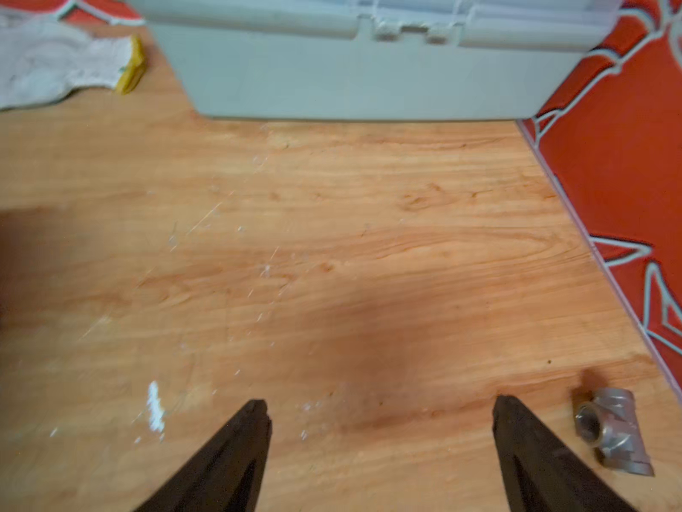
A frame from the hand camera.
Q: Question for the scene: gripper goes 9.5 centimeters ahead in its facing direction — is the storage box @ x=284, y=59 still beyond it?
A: yes
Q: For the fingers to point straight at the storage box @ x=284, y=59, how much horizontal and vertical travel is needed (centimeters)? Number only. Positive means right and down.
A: (-9, -11)
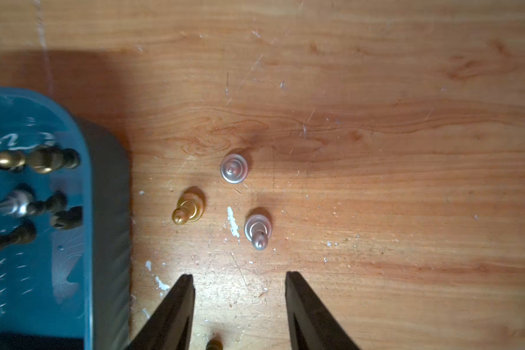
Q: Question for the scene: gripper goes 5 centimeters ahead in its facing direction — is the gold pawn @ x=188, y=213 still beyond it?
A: yes
